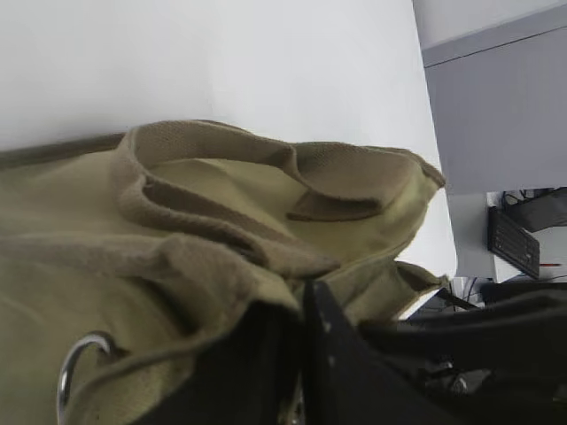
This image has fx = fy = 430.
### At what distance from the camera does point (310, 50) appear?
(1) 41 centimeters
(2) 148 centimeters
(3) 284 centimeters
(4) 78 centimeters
(1)

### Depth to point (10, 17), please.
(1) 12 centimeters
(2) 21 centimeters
(2)

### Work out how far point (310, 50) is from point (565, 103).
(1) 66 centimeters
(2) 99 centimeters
(1)

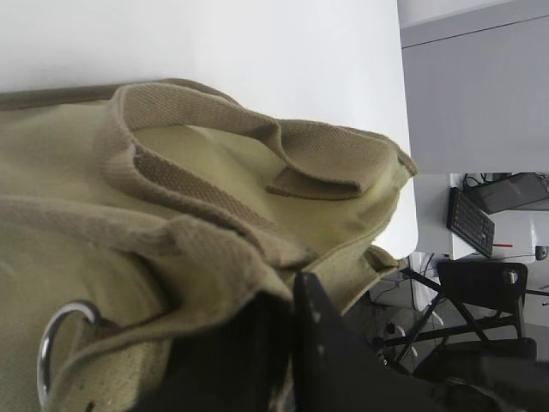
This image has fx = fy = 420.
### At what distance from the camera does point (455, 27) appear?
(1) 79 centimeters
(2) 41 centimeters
(1)

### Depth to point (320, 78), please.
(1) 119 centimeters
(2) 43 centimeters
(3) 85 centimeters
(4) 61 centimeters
(2)

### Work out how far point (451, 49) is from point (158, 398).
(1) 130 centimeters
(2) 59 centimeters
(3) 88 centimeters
(3)

